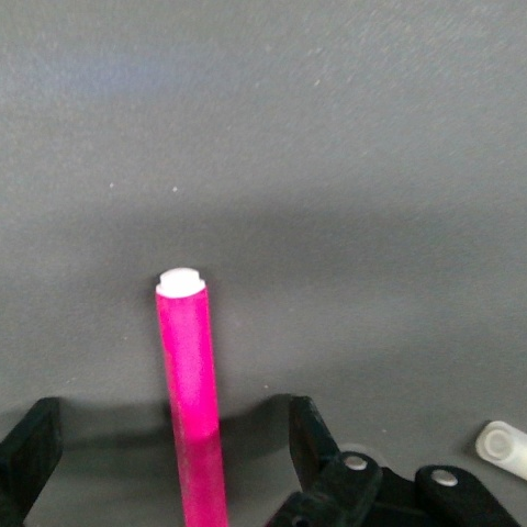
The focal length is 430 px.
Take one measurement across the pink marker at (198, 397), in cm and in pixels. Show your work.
True span: about 1.5 cm
Edges: (171, 400), (215, 396)
Apparent span = sqrt((215 - 171)^2 + (400 - 396)^2) = 44 px
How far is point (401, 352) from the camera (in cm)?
14.8
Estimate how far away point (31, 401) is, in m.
0.14
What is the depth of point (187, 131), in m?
0.13
